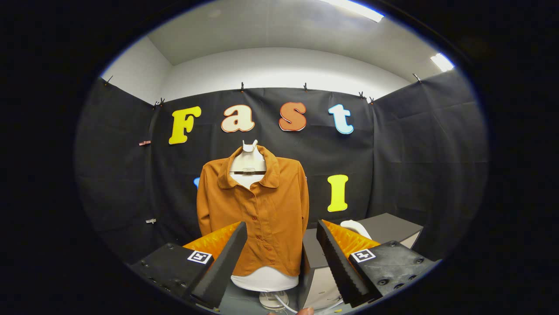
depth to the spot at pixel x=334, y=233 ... 4.2 inches
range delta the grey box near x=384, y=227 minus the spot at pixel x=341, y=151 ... -21.0 inches
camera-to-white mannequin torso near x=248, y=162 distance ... 20.7 inches
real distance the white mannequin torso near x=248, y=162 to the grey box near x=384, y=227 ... 27.2 inches
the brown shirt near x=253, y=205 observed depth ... 19.2 inches
